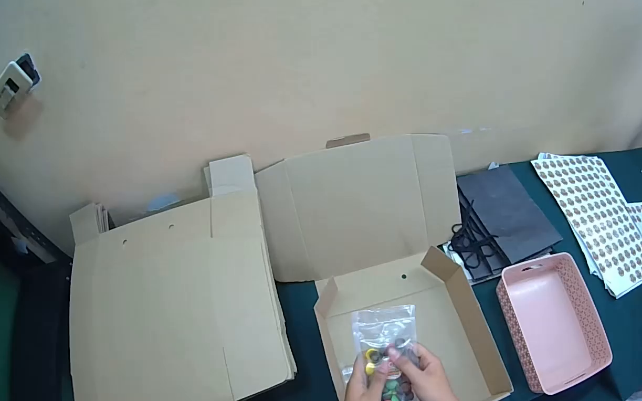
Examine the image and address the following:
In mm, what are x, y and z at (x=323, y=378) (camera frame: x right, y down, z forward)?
(-6, 371, 603)

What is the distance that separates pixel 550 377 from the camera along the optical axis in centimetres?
47.9

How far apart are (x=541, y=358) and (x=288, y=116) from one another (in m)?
0.80

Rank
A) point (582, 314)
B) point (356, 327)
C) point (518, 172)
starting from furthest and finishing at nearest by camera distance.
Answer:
1. point (518, 172)
2. point (582, 314)
3. point (356, 327)

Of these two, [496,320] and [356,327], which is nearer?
[356,327]

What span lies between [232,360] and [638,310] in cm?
102.5

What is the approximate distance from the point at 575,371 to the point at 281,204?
2.679ft

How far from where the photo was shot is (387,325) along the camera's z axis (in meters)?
0.44

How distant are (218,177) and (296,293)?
0.32 m

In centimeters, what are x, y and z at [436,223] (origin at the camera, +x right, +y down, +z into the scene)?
(28.7, 5.5, 77.0)

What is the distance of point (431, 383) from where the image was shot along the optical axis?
0.37m

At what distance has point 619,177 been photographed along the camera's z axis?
849 millimetres

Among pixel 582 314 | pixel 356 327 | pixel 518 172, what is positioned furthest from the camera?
pixel 518 172

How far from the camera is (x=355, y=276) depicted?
2.483 feet

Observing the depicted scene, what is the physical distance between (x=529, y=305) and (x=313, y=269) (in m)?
0.52

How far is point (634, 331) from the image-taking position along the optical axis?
491 mm

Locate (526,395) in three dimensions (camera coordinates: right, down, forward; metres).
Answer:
(0.450, 0.438, 0.516)

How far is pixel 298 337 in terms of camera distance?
26.45 inches

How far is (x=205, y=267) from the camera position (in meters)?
0.55

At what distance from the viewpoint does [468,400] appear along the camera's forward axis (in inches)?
20.69

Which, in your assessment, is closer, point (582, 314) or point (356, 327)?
point (356, 327)

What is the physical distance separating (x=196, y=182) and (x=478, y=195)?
729 mm
